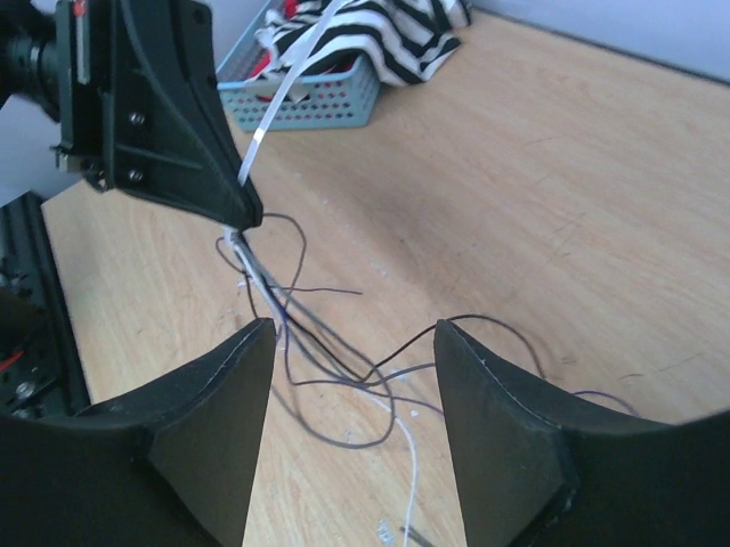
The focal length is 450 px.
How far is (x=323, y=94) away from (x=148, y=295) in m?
0.318

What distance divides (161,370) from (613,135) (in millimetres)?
520

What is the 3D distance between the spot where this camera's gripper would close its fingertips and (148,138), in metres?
0.162

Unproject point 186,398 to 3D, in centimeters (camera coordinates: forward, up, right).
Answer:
(8.2, -2.2, -3.3)

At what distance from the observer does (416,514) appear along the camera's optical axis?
0.308 metres

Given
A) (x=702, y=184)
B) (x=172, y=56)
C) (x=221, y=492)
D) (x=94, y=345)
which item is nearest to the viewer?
(x=221, y=492)

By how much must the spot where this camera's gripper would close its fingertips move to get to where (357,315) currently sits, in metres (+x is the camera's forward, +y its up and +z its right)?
(0.269, -0.018, -0.004)

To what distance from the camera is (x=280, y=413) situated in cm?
38.0

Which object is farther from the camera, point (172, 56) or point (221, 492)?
point (172, 56)

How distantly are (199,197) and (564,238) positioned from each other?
32.0 cm

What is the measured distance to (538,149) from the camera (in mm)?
480

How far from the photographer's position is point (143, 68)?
20.9 centimetres

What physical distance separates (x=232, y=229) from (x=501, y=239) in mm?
276

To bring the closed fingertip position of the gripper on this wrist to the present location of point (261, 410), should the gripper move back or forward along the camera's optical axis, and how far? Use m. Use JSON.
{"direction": "back", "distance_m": 0.019}

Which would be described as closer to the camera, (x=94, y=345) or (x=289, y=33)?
(x=94, y=345)

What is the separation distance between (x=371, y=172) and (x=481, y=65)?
0.230 m

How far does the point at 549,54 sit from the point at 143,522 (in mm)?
660

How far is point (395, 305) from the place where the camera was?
16.25 inches

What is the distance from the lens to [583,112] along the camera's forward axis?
1.623 feet

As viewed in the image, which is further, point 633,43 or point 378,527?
point 633,43

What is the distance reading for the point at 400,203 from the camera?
48.8 centimetres

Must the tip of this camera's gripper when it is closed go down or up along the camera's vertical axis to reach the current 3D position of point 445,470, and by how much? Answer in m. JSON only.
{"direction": "down", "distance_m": 0.121}

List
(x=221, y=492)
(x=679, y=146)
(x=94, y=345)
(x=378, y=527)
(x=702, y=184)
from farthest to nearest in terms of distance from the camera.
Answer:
(x=94, y=345) → (x=679, y=146) → (x=702, y=184) → (x=378, y=527) → (x=221, y=492)

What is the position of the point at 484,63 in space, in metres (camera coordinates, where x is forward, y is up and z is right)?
(0.601, 0.288, 0.158)

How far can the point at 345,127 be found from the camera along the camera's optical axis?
0.593 metres

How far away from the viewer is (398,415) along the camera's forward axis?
0.352 meters

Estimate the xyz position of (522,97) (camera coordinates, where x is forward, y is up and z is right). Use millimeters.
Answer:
(538, 217, 188)
